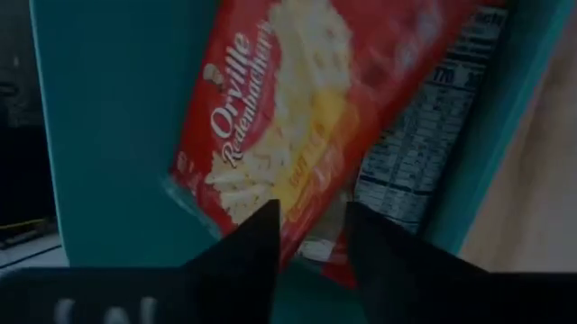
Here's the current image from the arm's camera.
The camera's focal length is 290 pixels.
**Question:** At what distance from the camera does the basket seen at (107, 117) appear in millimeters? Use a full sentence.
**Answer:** Along the camera's viewing axis, the basket seen at (107, 117) is 161mm out.

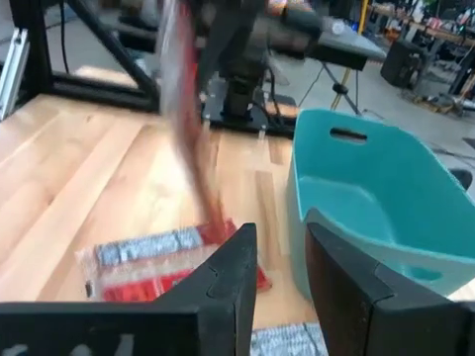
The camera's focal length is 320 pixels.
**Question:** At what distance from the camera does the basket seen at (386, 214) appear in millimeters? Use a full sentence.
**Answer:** Along the camera's viewing axis, the basket seen at (386, 214) is 483mm out.

